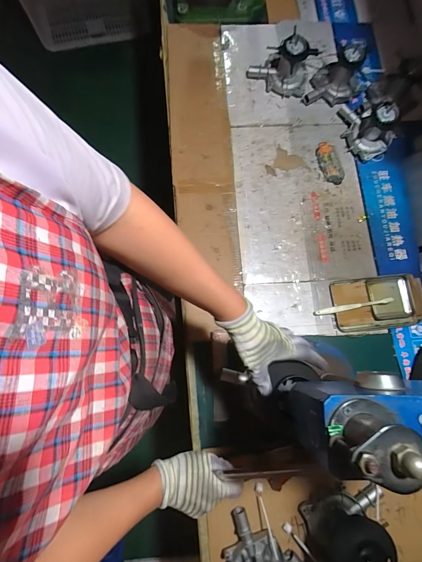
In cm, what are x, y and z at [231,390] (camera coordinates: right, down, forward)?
(4.5, 23.6, 61.8)

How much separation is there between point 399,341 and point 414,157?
0.45 m

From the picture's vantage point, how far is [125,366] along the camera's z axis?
0.866 feet

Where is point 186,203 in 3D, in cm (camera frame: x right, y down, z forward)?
(-5.9, -18.7, 69.5)

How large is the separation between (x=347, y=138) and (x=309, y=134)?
9.8 cm

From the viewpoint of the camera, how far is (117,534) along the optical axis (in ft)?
1.17

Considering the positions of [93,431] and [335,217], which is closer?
[93,431]

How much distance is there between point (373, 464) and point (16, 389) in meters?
0.22

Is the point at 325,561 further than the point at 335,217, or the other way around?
the point at 335,217

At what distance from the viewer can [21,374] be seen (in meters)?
0.16

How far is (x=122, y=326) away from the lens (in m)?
0.28

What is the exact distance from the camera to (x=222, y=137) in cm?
74.3

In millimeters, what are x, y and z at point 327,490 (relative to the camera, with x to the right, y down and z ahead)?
(230, 413, 567)

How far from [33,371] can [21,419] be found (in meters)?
0.03

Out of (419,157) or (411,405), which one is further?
(419,157)

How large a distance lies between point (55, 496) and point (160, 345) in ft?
0.68

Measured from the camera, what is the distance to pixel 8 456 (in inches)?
5.82

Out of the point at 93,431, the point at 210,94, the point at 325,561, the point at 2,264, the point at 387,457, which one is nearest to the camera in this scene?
the point at 2,264

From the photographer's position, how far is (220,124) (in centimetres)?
76.2

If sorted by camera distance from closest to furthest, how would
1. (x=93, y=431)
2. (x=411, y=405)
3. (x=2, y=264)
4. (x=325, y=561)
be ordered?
(x=2, y=264) < (x=93, y=431) < (x=411, y=405) < (x=325, y=561)

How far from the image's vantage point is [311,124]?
0.77 meters

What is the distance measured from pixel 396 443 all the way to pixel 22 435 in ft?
0.78

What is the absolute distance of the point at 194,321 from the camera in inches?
25.03
